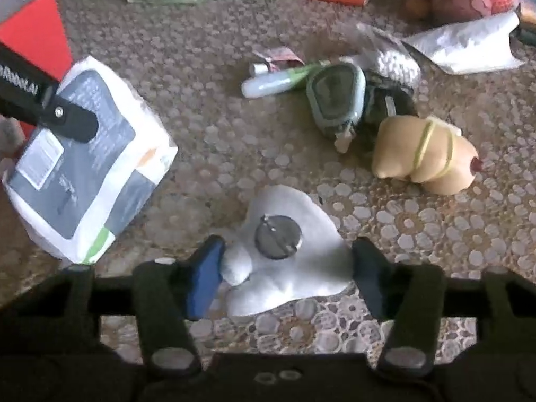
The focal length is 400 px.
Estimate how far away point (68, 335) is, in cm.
5.7
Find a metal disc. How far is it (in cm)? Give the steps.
Pixel: (278, 237)
Edge pixels: (255, 237), (301, 237)
Span in pixels = 301 - 255 = 46 px
Physical span ≈ 1.7 cm
Depth = focal length * physical span / span in pixels = 400 * 1.7 / 46 = 14.8 cm
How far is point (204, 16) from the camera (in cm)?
49.0
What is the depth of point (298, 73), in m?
0.352
